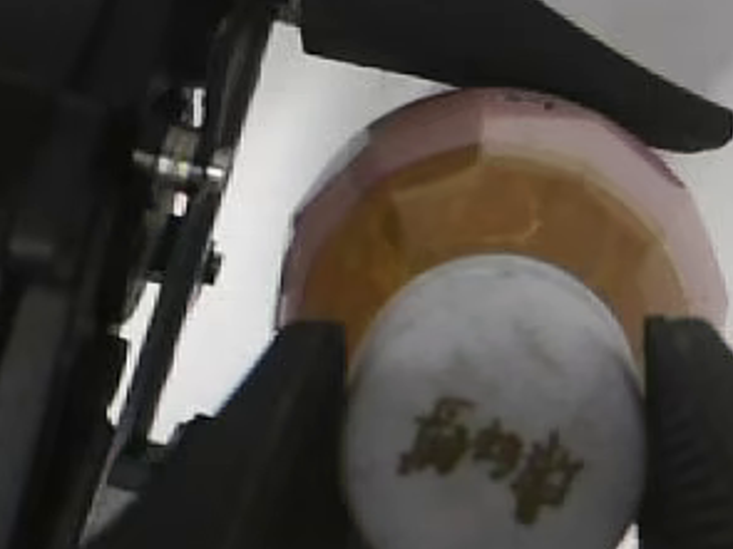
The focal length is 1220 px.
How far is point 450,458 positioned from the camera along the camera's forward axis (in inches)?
4.31

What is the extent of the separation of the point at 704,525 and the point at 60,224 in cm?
8.5

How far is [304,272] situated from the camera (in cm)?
16.5

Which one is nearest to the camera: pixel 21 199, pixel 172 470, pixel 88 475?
pixel 172 470

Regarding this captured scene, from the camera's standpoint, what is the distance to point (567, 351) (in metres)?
0.11

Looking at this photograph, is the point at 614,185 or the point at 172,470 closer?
the point at 172,470

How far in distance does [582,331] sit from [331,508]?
27mm

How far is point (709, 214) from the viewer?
0.32 meters

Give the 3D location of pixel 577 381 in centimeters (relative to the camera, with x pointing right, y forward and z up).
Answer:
(1.9, 11.0, -1.0)

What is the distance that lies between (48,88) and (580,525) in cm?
8.2

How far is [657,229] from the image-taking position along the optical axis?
0.16 metres

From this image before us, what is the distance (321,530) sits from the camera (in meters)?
0.10

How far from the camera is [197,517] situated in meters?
0.09

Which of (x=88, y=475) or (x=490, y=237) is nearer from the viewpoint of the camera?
(x=490, y=237)

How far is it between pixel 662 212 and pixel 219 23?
0.223 feet

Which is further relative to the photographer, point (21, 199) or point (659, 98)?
point (659, 98)

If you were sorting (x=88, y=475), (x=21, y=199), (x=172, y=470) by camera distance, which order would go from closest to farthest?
1. (x=172, y=470)
2. (x=21, y=199)
3. (x=88, y=475)

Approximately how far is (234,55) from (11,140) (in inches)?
1.61

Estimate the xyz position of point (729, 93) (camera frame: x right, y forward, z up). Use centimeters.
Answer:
(9.5, 31.0, 4.7)

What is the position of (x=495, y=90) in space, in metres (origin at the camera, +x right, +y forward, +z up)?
(0.018, 0.174, 0.026)

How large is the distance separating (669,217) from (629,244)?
0.042 feet

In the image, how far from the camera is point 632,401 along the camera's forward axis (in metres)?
0.11

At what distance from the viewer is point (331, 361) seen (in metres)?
0.11
